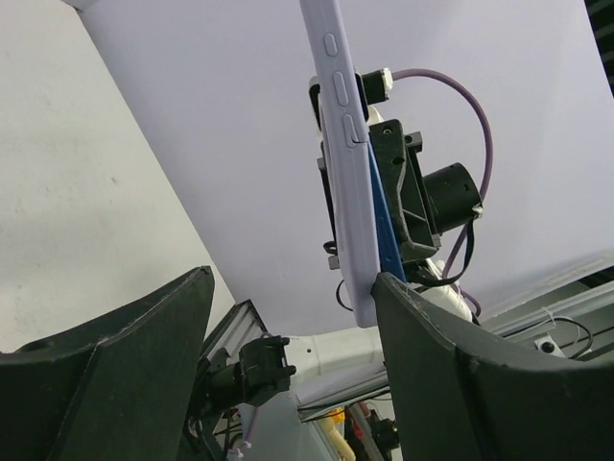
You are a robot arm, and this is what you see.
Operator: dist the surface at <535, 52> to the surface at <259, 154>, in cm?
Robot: 61.4 centimeters
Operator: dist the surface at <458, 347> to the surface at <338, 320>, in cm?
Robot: 83.9 centimeters
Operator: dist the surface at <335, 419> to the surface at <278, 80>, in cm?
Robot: 90.6 centimeters
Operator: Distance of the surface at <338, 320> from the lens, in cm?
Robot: 89.4 centimeters
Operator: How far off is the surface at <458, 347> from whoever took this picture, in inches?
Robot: 3.0 inches
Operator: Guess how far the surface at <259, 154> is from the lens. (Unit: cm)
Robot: 83.2 centimeters
